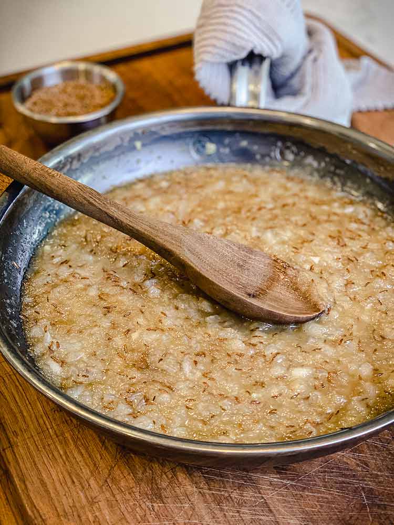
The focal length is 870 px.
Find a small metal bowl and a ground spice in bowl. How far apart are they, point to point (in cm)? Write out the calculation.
Small metal bowl: at (57, 76), depth: about 56.0 cm
Ground spice in bowl: at (70, 98), depth: about 54.2 cm
Difference in the image plane: about 2.0 cm
Depth difference = 56.0 - 54.2 = 1.8 cm
Total distance = sqrt(difference in the image plane^2 + depth difference^2) = sqrt(2.0^2 + 1.8^2) = 2.7 cm
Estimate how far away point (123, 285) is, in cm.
42.5
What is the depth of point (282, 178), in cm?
48.4
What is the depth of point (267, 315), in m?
0.404
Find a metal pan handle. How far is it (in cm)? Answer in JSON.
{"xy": [249, 81], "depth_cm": 50.9}
